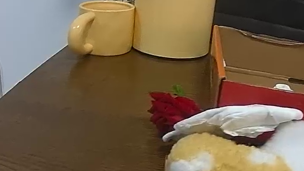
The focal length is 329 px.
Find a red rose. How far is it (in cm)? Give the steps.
Position in the image: (171, 107)
Endpoints: (150, 118), (185, 97)
Span in pixels = √((185 - 150)² + (118 - 97)²) = 41 px
Real span ≈ 4.0 cm
Distance from the camera = focal length × real span / span in pixels = 329 × 4.0 / 41 = 32.1 cm
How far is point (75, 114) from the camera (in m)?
0.34
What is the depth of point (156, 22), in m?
0.51
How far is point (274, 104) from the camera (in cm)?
29.5
